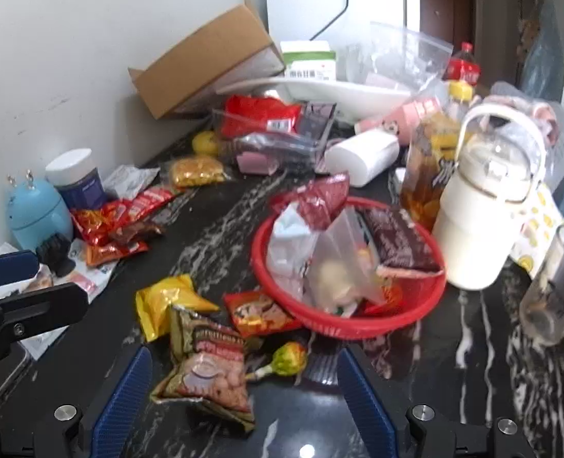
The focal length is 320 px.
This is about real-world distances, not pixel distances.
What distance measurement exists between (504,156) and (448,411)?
0.232m

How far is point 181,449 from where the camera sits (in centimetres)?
18.1

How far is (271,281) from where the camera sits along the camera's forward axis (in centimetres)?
24.4

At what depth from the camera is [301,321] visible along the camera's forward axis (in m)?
0.250

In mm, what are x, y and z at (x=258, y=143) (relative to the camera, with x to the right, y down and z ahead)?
(-37, -147, 529)

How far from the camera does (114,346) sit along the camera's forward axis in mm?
251

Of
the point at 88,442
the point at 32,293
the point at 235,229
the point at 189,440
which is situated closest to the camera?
the point at 88,442

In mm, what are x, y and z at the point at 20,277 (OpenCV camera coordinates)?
(-157, 25, 142)

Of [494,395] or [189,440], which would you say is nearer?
[189,440]

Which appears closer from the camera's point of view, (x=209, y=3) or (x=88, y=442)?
(x=88, y=442)

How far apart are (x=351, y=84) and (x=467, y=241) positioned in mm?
333

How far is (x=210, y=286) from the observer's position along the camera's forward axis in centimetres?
31.8

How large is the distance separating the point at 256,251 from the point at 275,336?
0.078 meters

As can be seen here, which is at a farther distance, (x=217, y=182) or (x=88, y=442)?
(x=217, y=182)

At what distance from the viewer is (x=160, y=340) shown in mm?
260

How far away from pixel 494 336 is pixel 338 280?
0.610ft

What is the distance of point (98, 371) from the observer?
22.7 centimetres

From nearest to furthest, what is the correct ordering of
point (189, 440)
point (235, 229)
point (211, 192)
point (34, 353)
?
point (189, 440), point (34, 353), point (235, 229), point (211, 192)

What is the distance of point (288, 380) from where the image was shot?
235 mm

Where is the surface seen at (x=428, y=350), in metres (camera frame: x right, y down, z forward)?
(0.139, 0.107, 0.255)

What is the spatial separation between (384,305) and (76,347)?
0.966 feet

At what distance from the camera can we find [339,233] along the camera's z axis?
26.9cm

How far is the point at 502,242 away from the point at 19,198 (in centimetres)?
54.2
